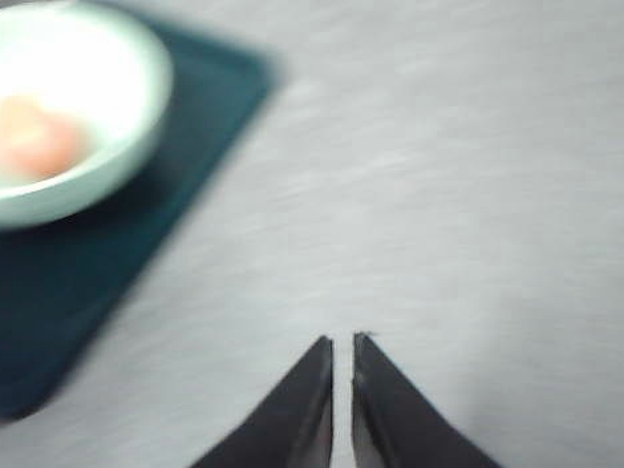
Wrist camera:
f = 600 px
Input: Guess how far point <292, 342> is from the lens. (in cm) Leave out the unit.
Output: 30.3
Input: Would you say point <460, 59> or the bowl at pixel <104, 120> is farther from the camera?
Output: point <460, 59>
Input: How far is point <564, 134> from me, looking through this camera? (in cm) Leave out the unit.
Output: 39.7
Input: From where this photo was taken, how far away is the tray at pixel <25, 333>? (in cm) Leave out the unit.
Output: 29.4
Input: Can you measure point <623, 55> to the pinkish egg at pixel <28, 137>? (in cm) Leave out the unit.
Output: 41.8
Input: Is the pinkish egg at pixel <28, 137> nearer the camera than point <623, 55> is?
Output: yes
